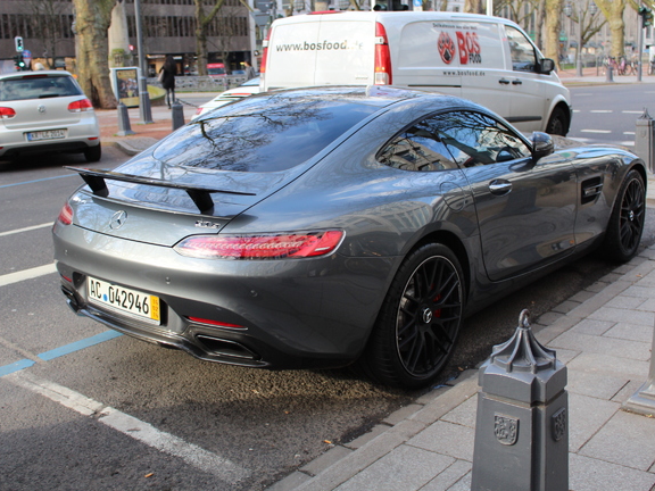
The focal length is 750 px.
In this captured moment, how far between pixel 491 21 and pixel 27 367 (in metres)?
8.52

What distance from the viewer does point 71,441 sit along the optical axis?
326cm

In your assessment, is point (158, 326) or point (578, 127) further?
point (578, 127)

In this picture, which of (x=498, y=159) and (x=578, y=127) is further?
(x=578, y=127)

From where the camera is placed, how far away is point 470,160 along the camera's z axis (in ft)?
14.1

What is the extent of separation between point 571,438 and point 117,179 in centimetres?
239

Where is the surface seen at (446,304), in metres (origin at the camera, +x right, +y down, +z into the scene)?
(0.62, 0.30, 3.90)

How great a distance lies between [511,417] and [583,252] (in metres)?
3.64

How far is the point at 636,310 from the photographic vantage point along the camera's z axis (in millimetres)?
4777

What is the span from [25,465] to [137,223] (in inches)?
44.7

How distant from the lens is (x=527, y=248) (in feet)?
15.1

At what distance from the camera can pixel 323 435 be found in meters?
3.33

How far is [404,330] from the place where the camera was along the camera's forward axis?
361cm

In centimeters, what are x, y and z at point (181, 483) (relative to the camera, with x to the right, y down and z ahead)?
(-57, 94, 293)

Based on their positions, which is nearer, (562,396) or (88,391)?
(562,396)

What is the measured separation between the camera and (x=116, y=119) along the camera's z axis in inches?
844

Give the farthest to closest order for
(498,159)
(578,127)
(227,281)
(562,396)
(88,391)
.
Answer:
(578,127) → (498,159) → (88,391) → (227,281) → (562,396)

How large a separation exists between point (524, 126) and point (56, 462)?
31.2 ft

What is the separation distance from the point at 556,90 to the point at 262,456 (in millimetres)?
10022

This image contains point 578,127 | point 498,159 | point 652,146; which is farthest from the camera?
point 578,127

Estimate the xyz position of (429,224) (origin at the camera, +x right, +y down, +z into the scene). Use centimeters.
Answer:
(50, -10, 369)

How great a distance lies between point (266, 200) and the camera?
11.0ft

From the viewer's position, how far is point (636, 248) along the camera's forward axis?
20.3 ft
